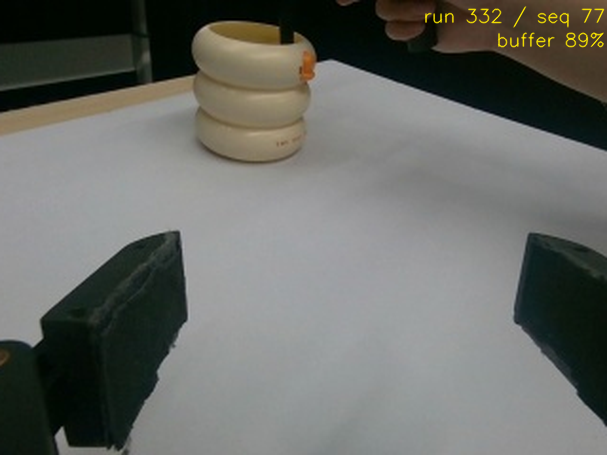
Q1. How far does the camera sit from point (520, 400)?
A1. about 21 centimeters

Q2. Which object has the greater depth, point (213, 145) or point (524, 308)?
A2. point (213, 145)

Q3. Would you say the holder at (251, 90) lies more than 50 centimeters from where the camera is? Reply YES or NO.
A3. NO

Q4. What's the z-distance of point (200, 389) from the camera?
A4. about 19 centimeters

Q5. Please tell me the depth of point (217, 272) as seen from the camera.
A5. about 26 centimeters

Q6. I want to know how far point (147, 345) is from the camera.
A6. about 8 centimeters

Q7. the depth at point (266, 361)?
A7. about 21 centimeters

